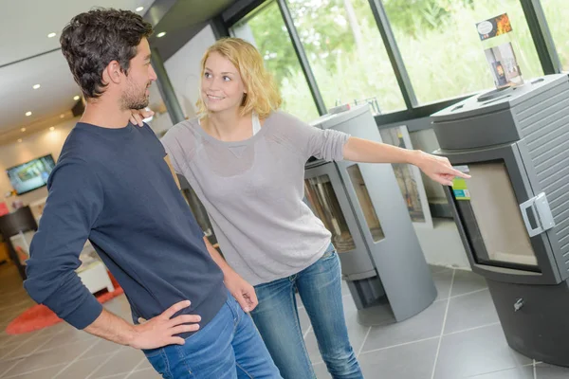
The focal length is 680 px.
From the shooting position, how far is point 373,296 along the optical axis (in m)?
4.39

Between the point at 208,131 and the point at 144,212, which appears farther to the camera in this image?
the point at 208,131

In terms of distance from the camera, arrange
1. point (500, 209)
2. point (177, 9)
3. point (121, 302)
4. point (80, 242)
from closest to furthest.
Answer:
1. point (80, 242)
2. point (500, 209)
3. point (177, 9)
4. point (121, 302)

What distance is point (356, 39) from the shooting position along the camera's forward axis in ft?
16.7

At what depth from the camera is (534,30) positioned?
3.47m

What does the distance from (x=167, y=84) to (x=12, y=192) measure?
11.9 m

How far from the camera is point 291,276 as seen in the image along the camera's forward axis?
2387 millimetres

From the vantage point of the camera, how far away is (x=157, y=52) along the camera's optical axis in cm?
801

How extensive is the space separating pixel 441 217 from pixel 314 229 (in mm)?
2544

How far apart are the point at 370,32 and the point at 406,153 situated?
9.36 feet

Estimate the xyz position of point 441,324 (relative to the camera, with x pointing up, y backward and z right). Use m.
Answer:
(-0.75, -3.77, 0.87)

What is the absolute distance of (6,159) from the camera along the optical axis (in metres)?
18.9

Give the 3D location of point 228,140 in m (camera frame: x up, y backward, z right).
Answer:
(0.17, -2.37, -0.20)

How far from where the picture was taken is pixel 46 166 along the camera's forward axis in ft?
61.1

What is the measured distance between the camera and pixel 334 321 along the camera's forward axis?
2.46m

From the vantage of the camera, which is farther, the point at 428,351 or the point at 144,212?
the point at 428,351

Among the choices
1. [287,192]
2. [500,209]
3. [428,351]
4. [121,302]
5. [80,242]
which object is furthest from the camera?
[121,302]

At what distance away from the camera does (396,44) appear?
15.5 ft

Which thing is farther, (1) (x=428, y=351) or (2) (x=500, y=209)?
(1) (x=428, y=351)

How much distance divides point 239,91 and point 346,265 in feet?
6.61

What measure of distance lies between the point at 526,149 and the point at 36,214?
12895 mm

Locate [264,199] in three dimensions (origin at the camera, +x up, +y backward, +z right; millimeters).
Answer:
(-34, -2303, -69)

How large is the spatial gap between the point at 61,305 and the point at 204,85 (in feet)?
3.47
